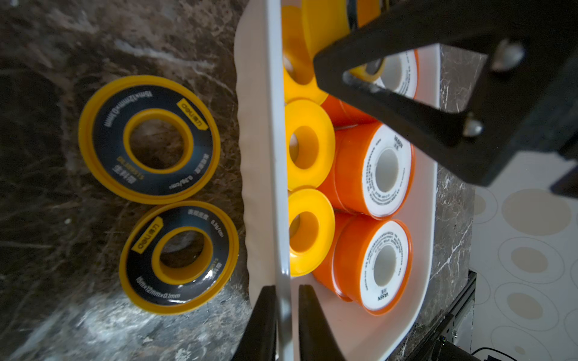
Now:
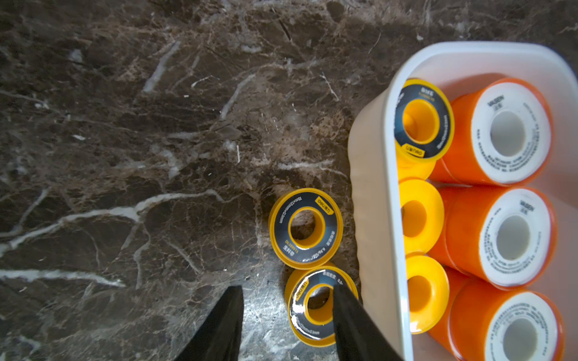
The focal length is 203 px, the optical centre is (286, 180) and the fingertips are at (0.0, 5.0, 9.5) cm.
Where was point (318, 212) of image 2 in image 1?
[182, 123]
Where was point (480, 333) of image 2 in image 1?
[357, 263]
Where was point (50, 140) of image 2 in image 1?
out of view
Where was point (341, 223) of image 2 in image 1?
[220, 146]
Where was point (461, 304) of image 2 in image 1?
[344, 239]
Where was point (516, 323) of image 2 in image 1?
[383, 250]
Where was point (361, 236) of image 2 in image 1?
[246, 166]
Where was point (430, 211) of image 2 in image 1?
[322, 142]
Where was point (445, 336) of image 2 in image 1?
[329, 274]
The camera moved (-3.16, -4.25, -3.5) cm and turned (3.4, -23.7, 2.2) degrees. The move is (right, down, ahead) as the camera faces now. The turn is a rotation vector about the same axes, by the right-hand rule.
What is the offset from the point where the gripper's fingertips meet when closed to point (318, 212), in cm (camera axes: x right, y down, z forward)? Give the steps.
In image 1: (182, 123)
Lens distortion: small
Corrected for the turn = (182, 123) rotated by (-3.4, 23.7, -2.2) degrees = (273, 143)
Disparity in y = 143 - 212 = -69 px
Pixels from centre = 143 - 180 = -37 px
Depth = (focal length * move down - pixels from centre * move ahead) / disparity = (203 * (-4.25) - (-37) * (-3.5)) / (-69) = (-862.75 - 129.5) / (-69) = -992.25 / (-69) = 14.4 cm
Right of the camera = (x - centre x) * depth / focal length = (318 - 286) * 14.4 / 203 = 2.3 cm
Down from the camera = (y - centre y) * depth / focal length = (212 - 180) * 14.4 / 203 = 2.3 cm
From the fingertips = (right, down, depth) - fingertips = (2.3, 2.3, 14.4) - (0.0, 5.0, 9.5) = (2.3, -2.7, 4.9) cm
Would closing now pinch that exact spot? no
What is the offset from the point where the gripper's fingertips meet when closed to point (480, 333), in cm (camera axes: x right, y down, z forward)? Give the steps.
In image 1: (357, 263)
Lens distortion: small, but non-square pixels can throw off triangulation
Estimated depth: about 14.6 cm
Right of the camera: about 14.1 cm
Down from the camera: about 10.4 cm
From the fingertips = (right, down, depth) - fingertips = (14.1, 10.4, 14.6) - (0.0, 5.0, 9.5) = (14.1, 5.4, 5.1) cm
Would closing now pinch that exact spot? no
